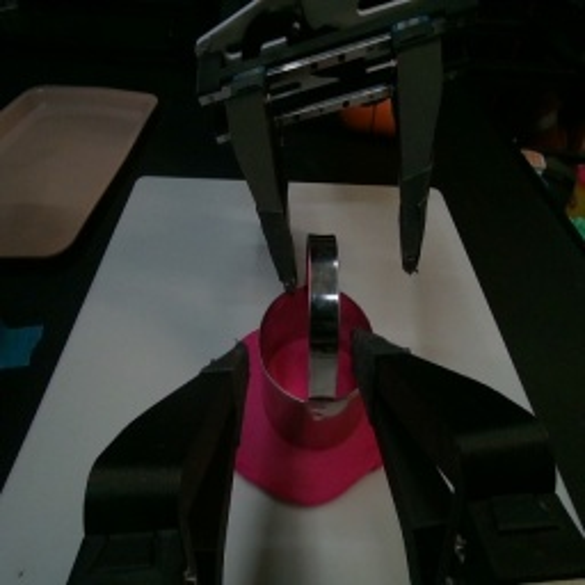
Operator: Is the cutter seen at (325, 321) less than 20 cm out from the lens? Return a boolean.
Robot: True
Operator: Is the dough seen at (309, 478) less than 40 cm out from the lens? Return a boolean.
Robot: True
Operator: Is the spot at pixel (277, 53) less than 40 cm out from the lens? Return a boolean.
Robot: True
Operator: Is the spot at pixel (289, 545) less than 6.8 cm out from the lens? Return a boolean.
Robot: False
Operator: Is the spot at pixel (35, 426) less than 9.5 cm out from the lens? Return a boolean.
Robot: False
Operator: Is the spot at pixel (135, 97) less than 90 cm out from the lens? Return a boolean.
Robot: True
